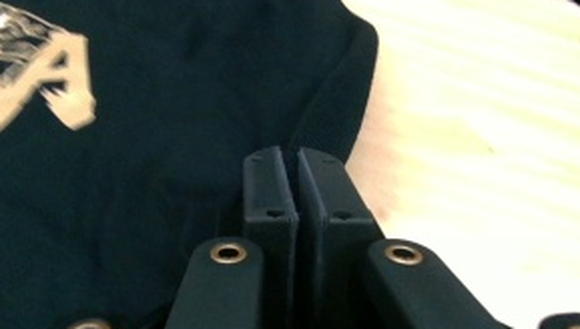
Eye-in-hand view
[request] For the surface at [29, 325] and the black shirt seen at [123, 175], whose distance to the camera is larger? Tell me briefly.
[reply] The black shirt seen at [123, 175].
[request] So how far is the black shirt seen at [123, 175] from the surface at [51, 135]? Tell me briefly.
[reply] I get 4.4 cm.
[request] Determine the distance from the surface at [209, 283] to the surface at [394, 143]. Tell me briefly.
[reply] ~18.1 cm
